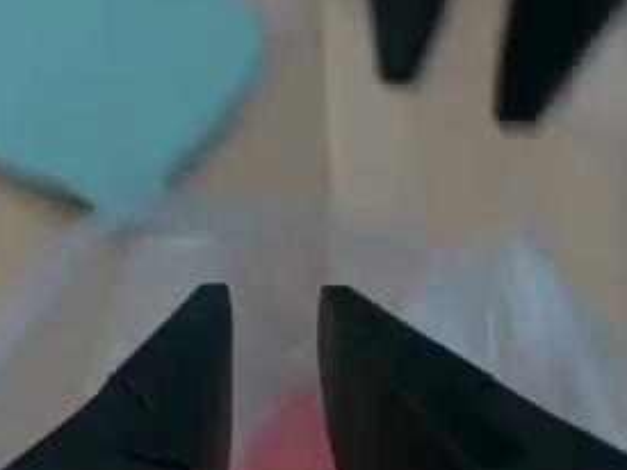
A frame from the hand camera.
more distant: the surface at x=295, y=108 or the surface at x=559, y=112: The surface at x=559, y=112.
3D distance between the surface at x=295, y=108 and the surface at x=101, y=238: 11.5 cm.
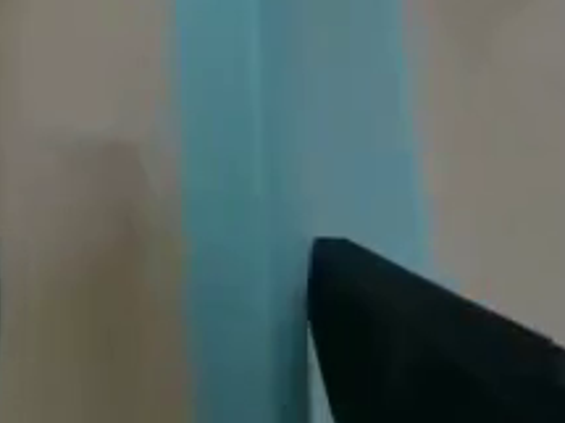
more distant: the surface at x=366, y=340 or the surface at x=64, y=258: The surface at x=64, y=258.
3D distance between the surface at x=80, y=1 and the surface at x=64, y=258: 10.1 cm.
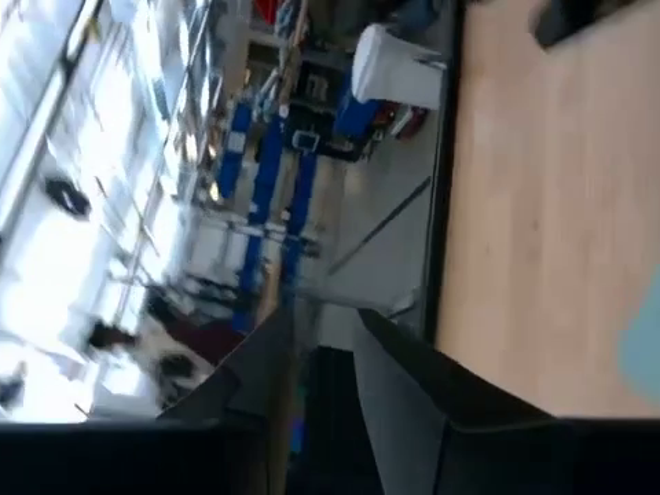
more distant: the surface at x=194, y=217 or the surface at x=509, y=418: The surface at x=194, y=217.
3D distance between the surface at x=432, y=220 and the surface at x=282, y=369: 52.1 cm.
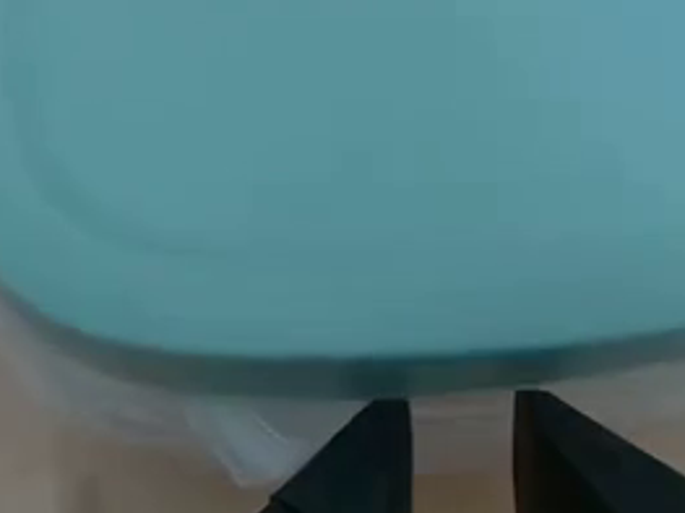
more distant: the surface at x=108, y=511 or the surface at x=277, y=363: The surface at x=108, y=511.
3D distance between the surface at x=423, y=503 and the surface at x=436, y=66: 9.1 cm.
